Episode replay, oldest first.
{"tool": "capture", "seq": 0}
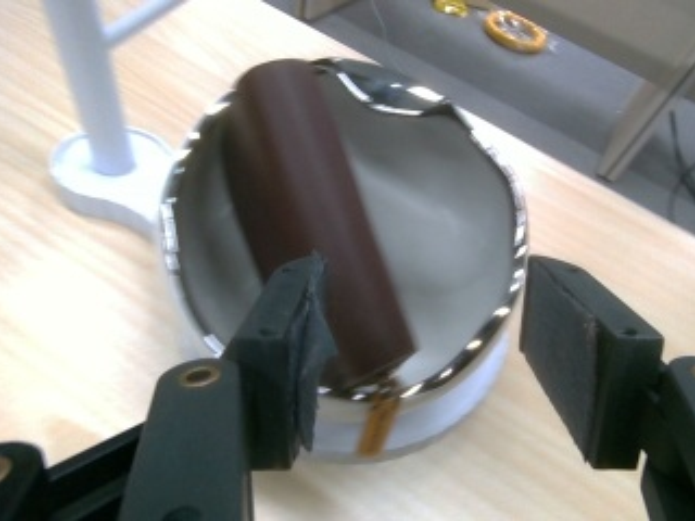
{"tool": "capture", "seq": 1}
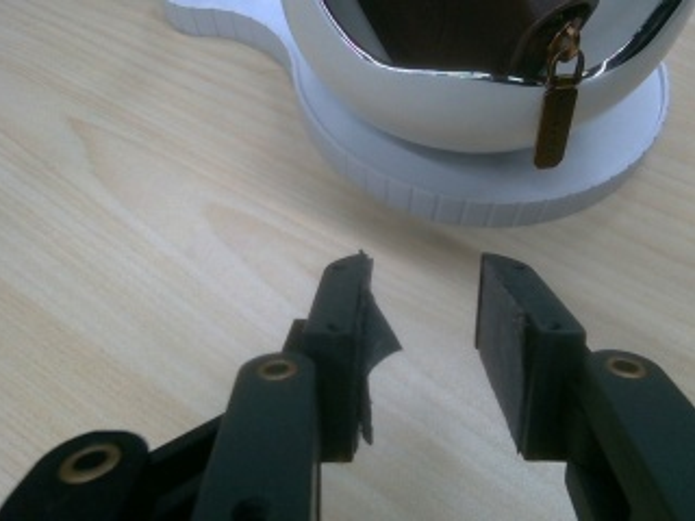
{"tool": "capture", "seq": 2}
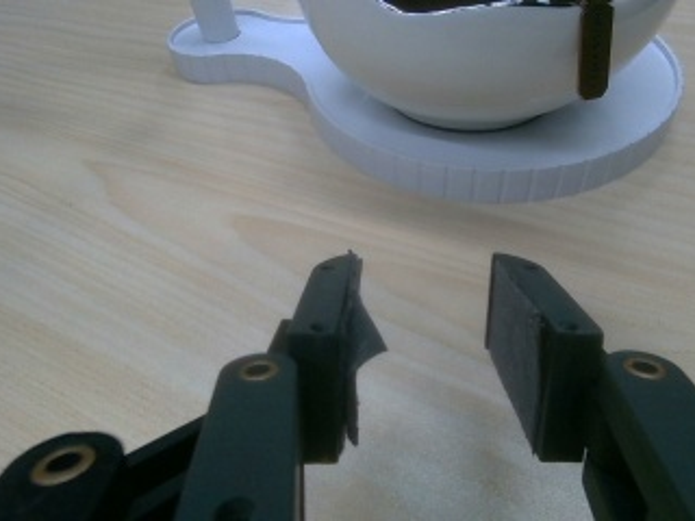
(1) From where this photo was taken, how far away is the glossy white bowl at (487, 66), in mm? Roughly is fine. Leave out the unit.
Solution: 136
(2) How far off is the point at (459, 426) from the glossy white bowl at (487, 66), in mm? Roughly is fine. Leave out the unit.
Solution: 102
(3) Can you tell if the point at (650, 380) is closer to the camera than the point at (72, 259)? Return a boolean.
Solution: true
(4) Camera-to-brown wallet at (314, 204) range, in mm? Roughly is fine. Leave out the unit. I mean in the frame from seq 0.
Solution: 137
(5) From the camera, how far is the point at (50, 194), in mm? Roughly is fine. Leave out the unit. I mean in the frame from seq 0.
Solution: 259
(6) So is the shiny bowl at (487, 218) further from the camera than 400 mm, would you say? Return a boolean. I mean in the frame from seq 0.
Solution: false
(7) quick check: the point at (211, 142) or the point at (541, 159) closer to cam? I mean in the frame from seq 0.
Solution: point at (211, 142)
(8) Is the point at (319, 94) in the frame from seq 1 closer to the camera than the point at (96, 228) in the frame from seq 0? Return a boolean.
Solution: true
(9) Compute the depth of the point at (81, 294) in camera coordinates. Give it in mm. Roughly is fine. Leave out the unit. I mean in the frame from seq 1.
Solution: 179
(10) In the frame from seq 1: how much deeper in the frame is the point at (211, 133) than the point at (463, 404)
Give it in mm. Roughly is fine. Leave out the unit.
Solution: 62
